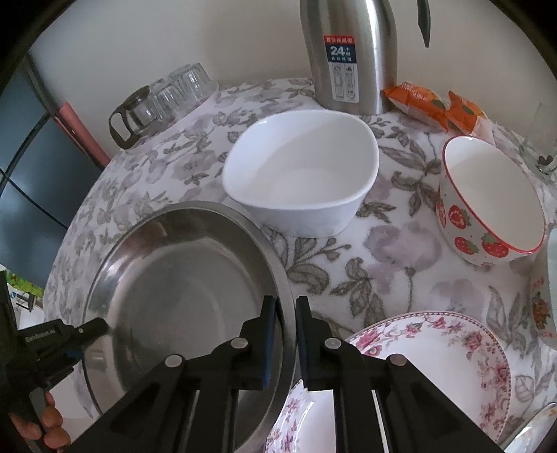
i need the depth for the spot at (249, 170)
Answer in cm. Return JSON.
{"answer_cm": 17.1}
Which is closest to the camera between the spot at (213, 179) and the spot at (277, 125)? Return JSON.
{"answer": "spot at (277, 125)"}
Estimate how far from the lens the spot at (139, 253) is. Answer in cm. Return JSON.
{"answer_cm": 19.4}
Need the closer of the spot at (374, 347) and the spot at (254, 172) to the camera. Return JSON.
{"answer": "spot at (374, 347)"}
